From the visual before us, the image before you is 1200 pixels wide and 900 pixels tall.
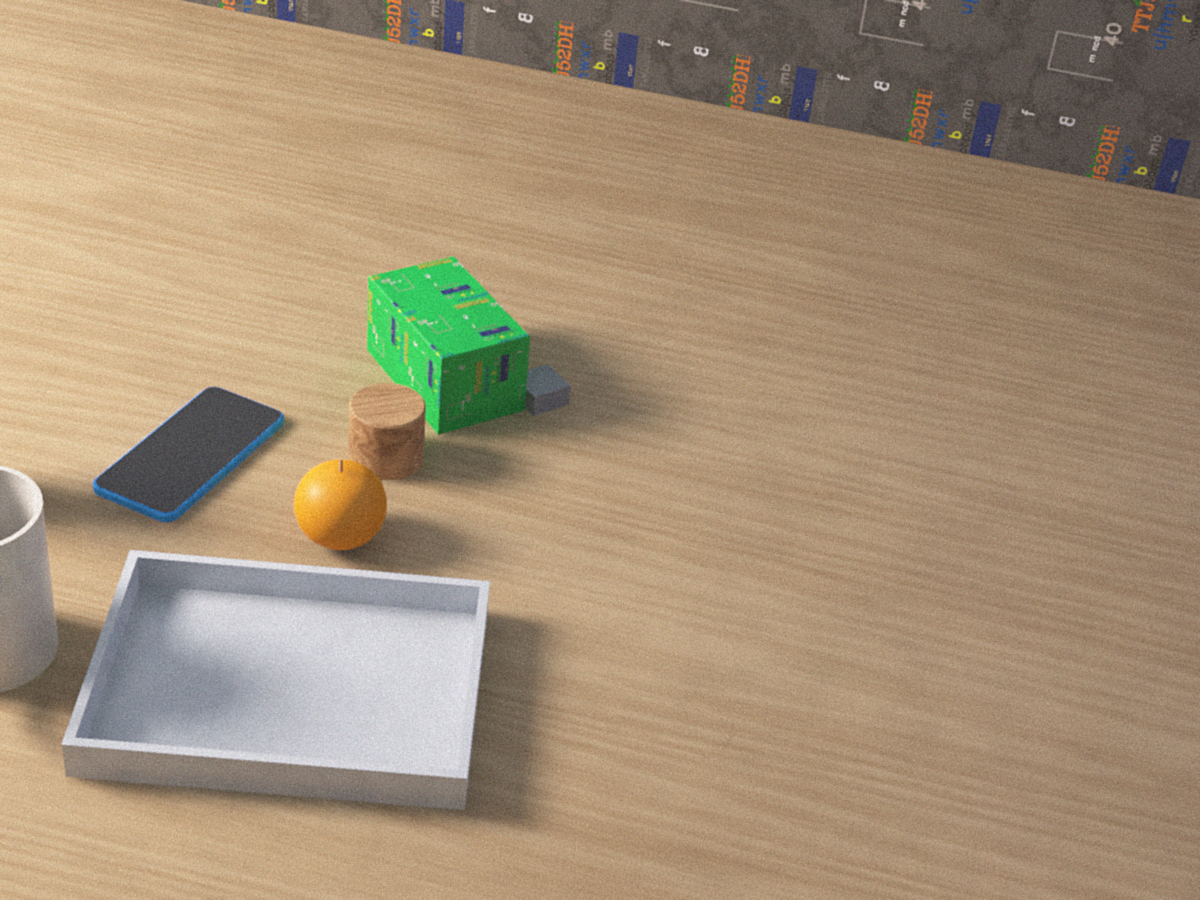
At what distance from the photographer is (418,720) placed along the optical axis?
3.773ft

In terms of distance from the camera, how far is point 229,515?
1290mm

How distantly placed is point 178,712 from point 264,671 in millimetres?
60

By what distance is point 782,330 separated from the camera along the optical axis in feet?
5.03

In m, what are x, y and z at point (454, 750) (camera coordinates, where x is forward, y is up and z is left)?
(1.133, -0.179, 0.087)

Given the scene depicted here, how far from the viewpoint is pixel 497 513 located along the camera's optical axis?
4.322ft

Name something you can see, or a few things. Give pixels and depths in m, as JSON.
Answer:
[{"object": "tray", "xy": [283, 681], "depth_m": 1.166}, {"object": "phone", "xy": [188, 454], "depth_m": 1.326}]

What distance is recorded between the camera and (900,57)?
1765 millimetres

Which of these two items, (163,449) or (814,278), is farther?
(814,278)

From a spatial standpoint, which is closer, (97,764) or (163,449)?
(97,764)

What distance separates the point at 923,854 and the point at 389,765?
1.027 feet

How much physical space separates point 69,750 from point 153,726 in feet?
0.20

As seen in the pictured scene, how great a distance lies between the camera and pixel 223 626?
3.936 feet

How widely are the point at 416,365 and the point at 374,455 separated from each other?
9.2 centimetres

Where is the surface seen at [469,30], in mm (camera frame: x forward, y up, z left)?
(1858, 409, 127)

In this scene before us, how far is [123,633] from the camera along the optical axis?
118.7 cm

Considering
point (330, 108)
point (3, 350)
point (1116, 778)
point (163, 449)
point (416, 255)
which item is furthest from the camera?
point (330, 108)

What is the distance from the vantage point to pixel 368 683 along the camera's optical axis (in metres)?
1.17
